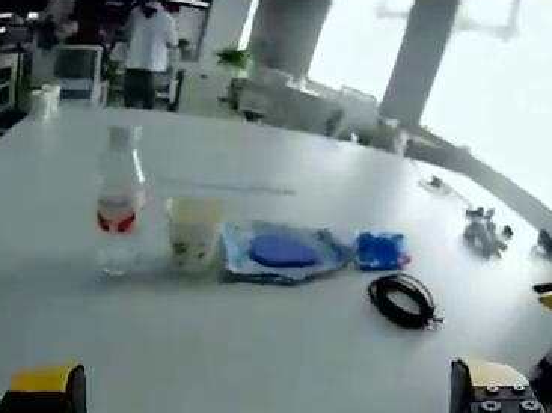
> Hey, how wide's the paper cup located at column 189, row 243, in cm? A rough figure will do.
6 cm
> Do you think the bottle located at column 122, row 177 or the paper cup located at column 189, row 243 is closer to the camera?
the bottle
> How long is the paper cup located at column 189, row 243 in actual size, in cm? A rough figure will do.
10 cm
